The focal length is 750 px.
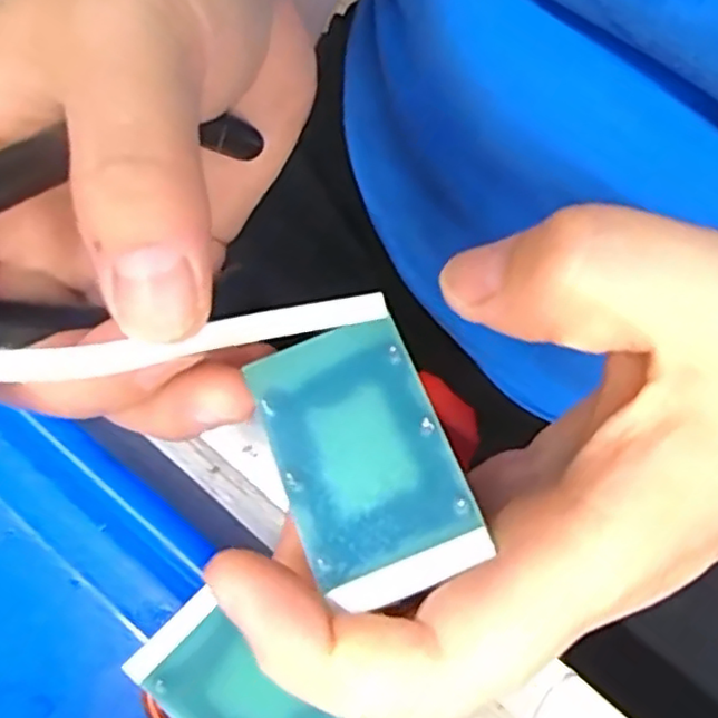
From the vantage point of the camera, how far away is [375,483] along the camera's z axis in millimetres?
130

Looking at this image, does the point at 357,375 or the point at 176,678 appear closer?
the point at 357,375

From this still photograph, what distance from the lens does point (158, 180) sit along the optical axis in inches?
4.63

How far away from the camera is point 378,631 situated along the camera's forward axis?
11.4 cm

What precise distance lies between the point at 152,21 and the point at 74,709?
18.4cm

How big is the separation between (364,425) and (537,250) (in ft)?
0.144

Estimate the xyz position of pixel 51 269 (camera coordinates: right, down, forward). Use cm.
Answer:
(-6.2, -1.8, 15.1)

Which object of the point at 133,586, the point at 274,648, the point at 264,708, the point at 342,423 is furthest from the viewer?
the point at 133,586

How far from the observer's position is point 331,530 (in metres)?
0.128

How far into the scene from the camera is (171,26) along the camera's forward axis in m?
0.124

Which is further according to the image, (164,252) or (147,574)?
(147,574)

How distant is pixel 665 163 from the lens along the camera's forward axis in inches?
9.20

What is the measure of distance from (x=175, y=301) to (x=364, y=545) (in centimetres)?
5.1

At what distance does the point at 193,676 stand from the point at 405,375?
0.277 ft

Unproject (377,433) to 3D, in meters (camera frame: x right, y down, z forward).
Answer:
(0.003, 0.013, 0.134)

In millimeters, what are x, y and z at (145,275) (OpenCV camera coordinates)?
(-34, -13, 119)

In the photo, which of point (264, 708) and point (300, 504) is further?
point (264, 708)

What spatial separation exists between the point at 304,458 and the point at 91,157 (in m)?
0.061

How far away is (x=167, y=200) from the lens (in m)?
0.119

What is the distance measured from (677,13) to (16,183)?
15.1 cm

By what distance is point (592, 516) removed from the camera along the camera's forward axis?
11.7 centimetres

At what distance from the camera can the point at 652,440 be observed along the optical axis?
0.119 metres

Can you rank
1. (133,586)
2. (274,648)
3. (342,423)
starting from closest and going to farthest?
1. (274,648)
2. (342,423)
3. (133,586)
